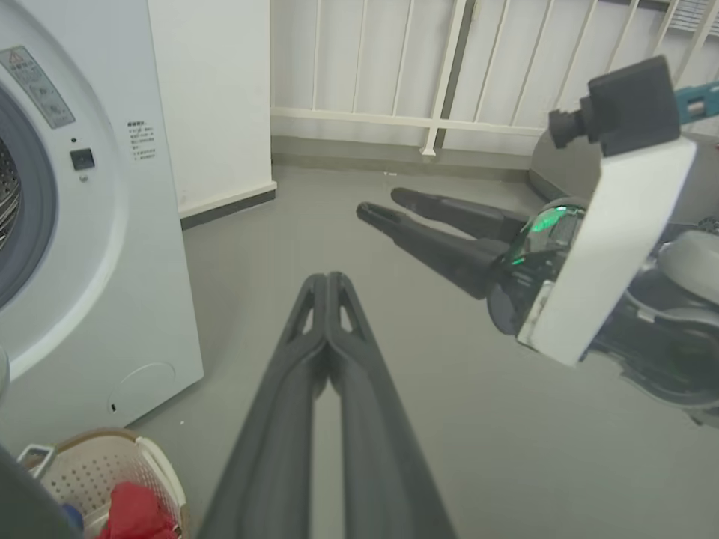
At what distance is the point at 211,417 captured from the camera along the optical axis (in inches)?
26.57

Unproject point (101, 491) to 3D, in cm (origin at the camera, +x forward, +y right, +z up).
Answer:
(49.5, -36.3, -31.4)

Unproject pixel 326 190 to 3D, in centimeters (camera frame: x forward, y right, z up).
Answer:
(150.1, -13.6, 32.4)

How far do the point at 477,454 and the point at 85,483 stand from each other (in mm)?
632

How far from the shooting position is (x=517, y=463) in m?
0.69

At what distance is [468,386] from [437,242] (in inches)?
27.53

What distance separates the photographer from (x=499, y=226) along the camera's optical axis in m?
0.23

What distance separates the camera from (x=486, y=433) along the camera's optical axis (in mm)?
729

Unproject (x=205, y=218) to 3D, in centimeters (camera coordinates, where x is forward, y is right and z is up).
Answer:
(121.4, -52.1, 17.0)

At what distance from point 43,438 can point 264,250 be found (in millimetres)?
726

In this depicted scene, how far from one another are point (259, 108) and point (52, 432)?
1020 mm

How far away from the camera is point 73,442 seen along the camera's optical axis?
47.1cm

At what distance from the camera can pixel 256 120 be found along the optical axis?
1.18 metres

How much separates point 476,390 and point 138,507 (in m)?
0.64

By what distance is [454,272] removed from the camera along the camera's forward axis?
19.3 cm

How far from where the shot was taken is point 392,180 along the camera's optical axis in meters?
1.58

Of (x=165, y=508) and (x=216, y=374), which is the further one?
(x=216, y=374)

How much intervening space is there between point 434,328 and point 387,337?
13.4cm

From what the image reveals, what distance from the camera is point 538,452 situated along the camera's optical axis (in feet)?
2.33
